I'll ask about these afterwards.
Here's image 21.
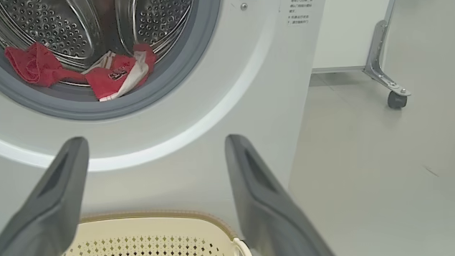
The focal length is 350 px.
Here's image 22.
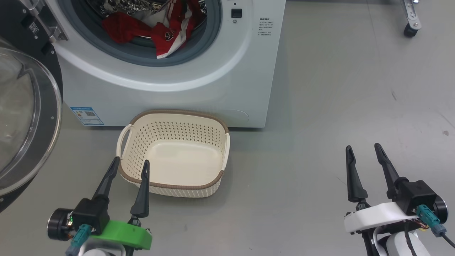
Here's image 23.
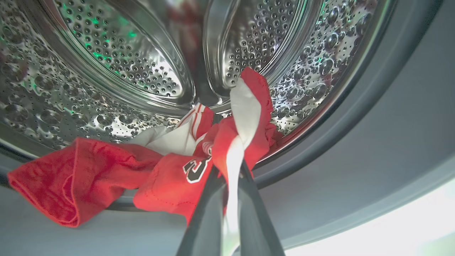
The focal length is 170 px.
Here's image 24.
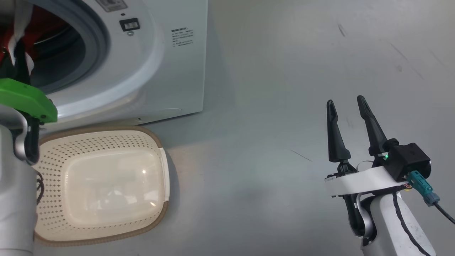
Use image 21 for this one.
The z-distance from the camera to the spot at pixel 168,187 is 58 centimeters.
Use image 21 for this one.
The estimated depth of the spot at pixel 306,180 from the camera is 103 centimeters.
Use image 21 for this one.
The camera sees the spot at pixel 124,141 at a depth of 50 centimeters.
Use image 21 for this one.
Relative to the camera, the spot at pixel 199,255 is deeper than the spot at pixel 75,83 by 12 centimeters.
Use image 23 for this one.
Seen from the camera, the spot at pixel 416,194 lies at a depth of 11 centimeters.
